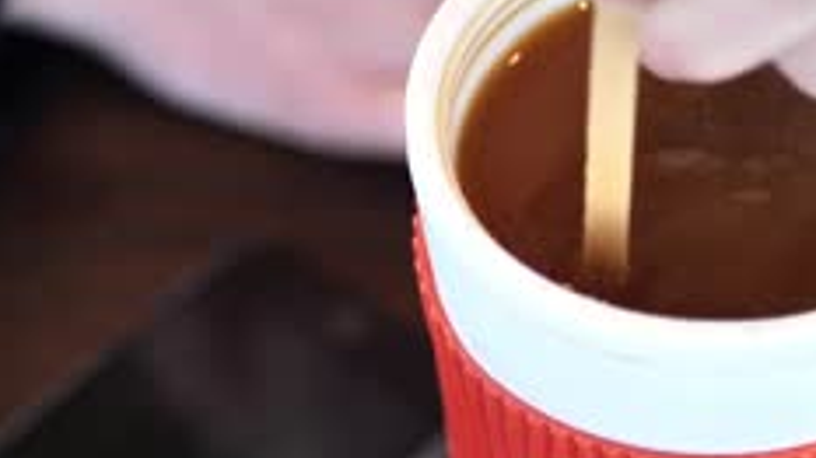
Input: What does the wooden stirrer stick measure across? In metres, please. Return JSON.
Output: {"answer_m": 0.007}
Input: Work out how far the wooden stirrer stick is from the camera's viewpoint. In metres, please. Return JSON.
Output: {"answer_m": 0.442}
